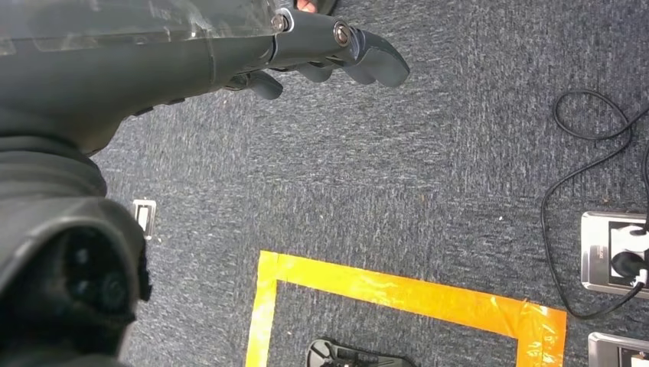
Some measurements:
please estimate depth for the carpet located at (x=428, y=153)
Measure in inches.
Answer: About 24 in from the camera.
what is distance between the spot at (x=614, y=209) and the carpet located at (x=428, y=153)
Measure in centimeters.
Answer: roughly 28 cm
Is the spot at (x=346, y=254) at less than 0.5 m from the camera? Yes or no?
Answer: no
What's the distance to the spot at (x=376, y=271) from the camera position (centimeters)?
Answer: About 61 cm.
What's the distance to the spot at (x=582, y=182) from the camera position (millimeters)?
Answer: It's 486 mm away.
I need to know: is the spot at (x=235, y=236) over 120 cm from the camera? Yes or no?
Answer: no
